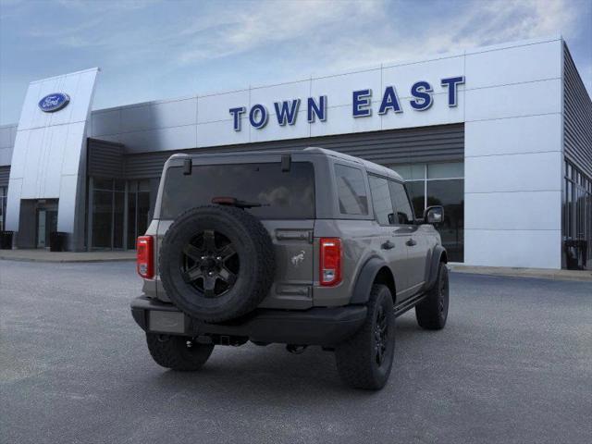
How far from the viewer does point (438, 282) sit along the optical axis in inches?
292

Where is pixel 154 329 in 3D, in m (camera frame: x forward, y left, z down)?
(4.70, 1.15, 0.88)

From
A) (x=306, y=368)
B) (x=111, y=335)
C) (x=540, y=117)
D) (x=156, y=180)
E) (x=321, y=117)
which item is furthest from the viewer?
(x=156, y=180)

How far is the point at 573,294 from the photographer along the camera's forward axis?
452 inches

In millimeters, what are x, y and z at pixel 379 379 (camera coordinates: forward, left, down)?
(4742, -685, 1291)

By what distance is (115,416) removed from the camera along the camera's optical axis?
13.6 ft

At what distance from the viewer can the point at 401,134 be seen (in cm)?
2006

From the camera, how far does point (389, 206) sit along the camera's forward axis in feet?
19.6

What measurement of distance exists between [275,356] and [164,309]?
177 cm

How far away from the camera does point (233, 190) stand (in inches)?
191

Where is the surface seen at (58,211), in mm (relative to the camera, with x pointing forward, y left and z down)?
(25969, 10638, -477)

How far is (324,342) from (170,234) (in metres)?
1.43

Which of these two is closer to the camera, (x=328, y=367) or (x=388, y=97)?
(x=328, y=367)

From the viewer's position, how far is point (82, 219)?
83.7 ft

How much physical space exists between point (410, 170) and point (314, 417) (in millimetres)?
16826

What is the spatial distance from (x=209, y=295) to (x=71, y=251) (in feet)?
74.7

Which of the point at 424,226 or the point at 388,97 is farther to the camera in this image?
the point at 388,97

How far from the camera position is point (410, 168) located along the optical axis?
2020 centimetres

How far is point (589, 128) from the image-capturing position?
23828 mm

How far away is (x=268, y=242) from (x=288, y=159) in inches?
30.0

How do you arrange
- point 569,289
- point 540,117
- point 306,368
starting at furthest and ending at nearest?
point 540,117
point 569,289
point 306,368

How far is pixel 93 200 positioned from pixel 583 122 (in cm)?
2078

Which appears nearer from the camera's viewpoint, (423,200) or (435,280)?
(435,280)
